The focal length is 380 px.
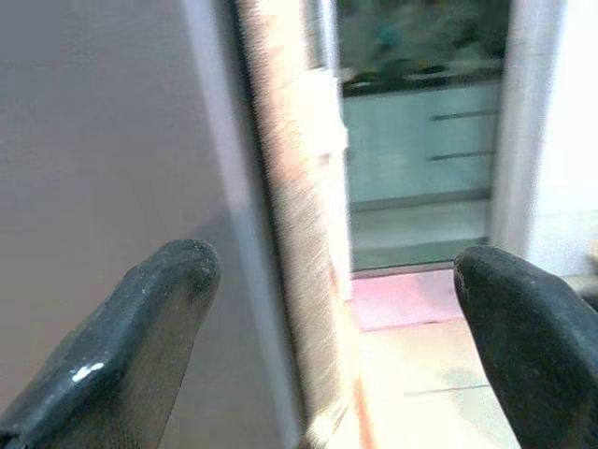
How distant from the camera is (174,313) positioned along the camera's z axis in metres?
0.07

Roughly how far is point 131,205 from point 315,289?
0.11m

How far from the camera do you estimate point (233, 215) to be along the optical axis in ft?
0.65

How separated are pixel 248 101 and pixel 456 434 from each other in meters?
1.06

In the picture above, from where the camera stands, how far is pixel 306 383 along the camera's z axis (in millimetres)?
260

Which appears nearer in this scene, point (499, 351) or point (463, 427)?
point (499, 351)

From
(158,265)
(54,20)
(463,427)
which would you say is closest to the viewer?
(158,265)

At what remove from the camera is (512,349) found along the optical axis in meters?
0.07

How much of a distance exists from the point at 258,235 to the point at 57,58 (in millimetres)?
119

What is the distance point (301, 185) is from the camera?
0.20 metres

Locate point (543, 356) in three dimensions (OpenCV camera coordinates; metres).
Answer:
(0.041, 0.022, 0.064)

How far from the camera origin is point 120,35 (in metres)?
0.16

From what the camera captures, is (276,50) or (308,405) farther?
(308,405)

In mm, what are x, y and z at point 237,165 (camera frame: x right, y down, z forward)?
(-32, -30, 187)

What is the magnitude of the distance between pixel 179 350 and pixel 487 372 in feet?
0.22

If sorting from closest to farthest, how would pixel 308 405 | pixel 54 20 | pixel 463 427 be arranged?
pixel 54 20 < pixel 308 405 < pixel 463 427

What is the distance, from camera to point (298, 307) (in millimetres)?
231

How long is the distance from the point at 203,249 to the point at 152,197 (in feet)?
0.36

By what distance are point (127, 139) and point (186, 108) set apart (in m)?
0.03

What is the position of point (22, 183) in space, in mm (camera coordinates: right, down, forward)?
(-136, -20, 182)

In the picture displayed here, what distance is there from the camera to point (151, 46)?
0.524 ft

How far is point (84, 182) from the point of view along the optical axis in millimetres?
184

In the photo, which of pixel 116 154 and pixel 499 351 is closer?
pixel 499 351
